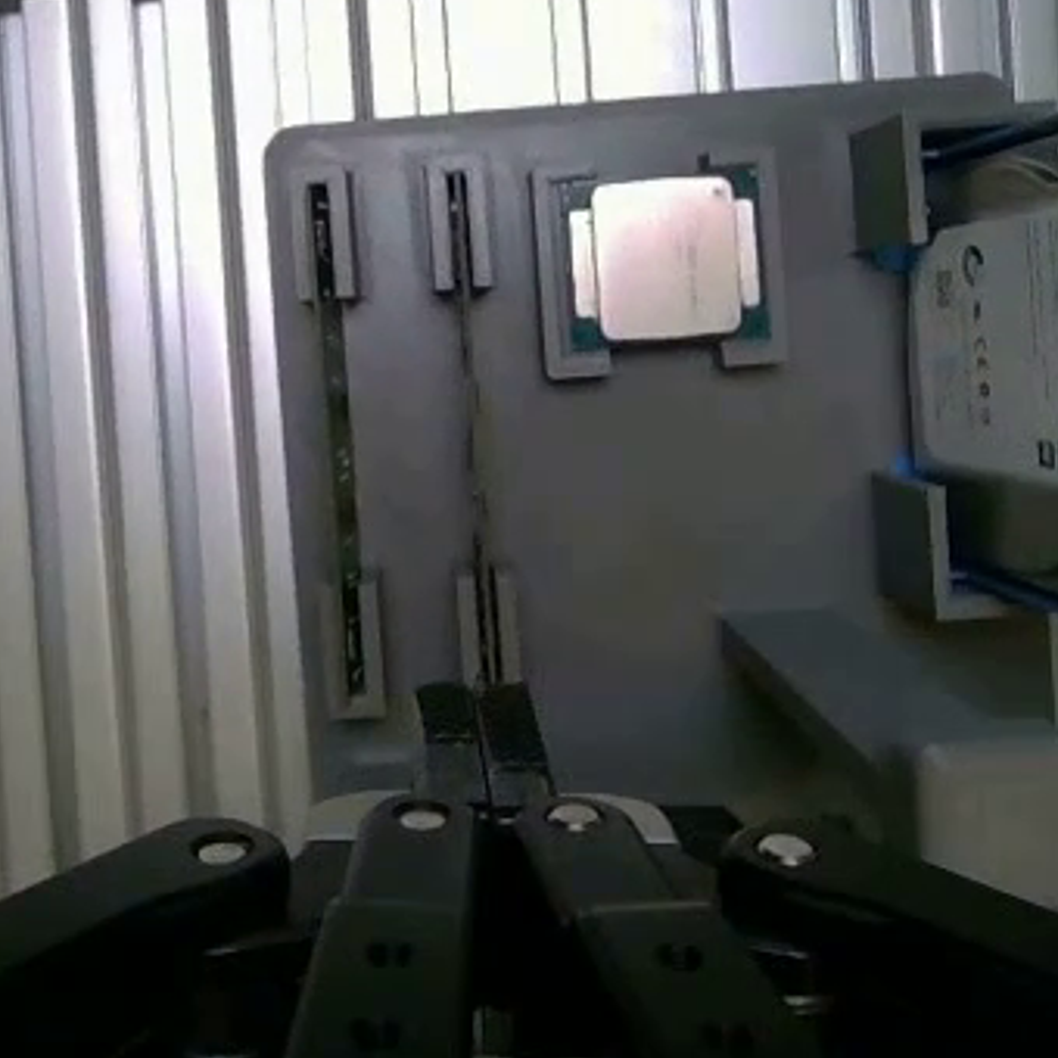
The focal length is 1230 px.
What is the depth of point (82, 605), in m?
0.349
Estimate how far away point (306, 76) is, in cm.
34.6
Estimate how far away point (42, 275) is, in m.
0.349
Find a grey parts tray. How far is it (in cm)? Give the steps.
Pixel: (679, 483)
Edge pixels: (292, 476), (906, 435)
Size in pixels = sqrt((906 - 292)^2 + (476 - 435)^2) = 615 px
Physical size ≈ 16.9 cm
Distance from the camera = focal length * physical size / size in pixels = 1230 * 16.9 / 615 = 33.8 cm
